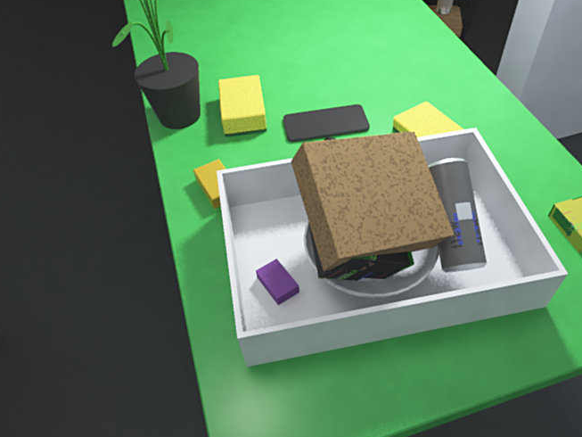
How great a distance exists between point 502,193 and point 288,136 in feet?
1.15

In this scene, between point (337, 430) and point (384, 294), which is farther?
point (384, 294)

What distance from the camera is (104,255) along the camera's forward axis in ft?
5.09

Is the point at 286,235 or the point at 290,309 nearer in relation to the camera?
the point at 290,309

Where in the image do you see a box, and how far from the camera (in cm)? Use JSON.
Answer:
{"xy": [369, 196], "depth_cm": 57.5}

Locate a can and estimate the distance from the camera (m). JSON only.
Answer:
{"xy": [459, 217], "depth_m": 0.593}

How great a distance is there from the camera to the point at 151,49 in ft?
3.46

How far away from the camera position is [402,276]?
655 millimetres

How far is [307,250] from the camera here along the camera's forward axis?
0.64m

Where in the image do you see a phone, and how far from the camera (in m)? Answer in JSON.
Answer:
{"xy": [325, 122], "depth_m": 0.864}

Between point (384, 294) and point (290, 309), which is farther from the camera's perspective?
point (290, 309)

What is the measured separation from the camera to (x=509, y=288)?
1.871 ft

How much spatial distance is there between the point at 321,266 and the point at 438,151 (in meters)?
0.29

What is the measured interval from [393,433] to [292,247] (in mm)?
275

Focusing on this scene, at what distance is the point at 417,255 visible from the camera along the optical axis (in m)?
0.66

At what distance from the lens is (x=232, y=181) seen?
28.37 inches

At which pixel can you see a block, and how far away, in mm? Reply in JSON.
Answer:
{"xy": [277, 281], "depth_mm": 652}

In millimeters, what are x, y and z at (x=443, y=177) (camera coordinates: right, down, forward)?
(184, -50, 606)

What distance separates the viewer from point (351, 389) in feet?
1.89

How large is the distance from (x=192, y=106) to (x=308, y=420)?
547 millimetres

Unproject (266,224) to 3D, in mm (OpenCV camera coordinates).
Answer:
(-35, 9, 735)
